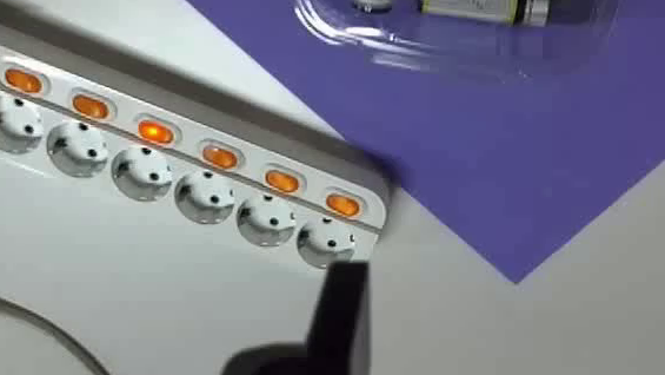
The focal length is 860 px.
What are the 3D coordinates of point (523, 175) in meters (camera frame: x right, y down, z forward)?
(0.132, -0.009, 0.587)

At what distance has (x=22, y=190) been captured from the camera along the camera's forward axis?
2.083 feet

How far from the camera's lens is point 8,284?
67.2 centimetres

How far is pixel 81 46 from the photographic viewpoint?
0.585 metres

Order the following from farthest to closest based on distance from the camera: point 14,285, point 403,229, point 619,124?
1. point 14,285
2. point 403,229
3. point 619,124

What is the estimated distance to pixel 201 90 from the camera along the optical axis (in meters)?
0.588

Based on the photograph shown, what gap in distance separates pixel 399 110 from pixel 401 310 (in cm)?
16.1

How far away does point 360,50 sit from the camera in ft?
1.841

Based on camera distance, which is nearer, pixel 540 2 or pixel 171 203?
pixel 540 2

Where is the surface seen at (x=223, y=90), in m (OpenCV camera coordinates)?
(-0.071, -0.064, 0.586)

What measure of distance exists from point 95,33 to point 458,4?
23.5 cm

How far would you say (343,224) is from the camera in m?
0.583

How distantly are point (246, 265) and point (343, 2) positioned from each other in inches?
8.25

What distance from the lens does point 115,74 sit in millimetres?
572

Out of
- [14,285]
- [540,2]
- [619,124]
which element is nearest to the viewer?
[540,2]

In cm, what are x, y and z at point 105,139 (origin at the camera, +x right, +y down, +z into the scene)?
(-14.2, -3.0, 57.3)

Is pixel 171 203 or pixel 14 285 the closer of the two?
pixel 171 203

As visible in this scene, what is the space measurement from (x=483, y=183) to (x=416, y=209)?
51 millimetres

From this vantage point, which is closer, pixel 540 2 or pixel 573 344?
pixel 540 2

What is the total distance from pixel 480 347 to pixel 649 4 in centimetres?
28.4

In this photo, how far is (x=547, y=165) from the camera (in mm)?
581

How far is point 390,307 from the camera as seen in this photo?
0.647m

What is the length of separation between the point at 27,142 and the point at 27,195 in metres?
0.067
